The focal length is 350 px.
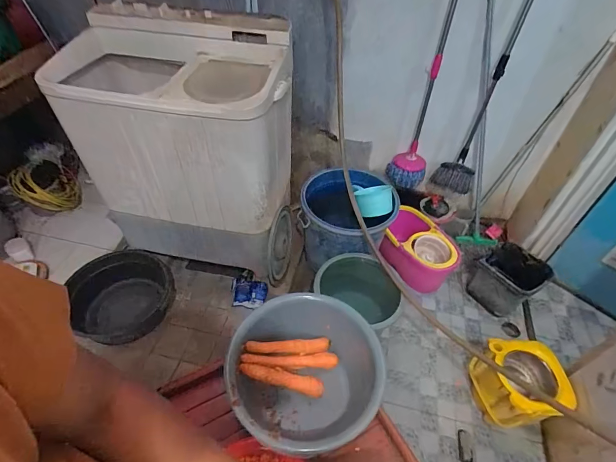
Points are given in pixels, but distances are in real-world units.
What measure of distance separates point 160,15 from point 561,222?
178.2cm

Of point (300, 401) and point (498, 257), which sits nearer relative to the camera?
point (300, 401)

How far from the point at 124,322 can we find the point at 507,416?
1.47 meters

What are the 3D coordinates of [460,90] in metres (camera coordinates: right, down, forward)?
(0.698, -0.643, 1.595)

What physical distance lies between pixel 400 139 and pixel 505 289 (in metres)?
0.90

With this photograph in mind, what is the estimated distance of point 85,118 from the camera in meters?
1.03

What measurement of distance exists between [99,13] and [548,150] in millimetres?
1894

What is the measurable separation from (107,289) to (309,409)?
1.17m

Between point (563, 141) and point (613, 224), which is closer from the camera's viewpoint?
point (613, 224)

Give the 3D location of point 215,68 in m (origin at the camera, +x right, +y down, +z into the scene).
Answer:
(-0.311, -0.548, 1.170)

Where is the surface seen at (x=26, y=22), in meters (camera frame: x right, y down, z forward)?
(-1.112, -0.822, 1.372)

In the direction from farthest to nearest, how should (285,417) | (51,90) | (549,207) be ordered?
1. (549,207)
2. (51,90)
3. (285,417)

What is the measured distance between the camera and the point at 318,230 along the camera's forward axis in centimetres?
153.1

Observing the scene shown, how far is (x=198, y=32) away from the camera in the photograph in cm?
106.9

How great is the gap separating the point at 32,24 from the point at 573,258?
8.177 ft

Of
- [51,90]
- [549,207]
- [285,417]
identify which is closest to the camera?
[285,417]

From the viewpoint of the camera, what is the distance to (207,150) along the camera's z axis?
1019 millimetres

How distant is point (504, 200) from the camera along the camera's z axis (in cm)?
186.8

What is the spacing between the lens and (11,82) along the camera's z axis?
123.4 cm

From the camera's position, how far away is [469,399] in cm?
136.1

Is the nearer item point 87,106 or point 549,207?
point 87,106

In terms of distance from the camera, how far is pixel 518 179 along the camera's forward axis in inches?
70.42

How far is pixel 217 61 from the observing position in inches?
45.18
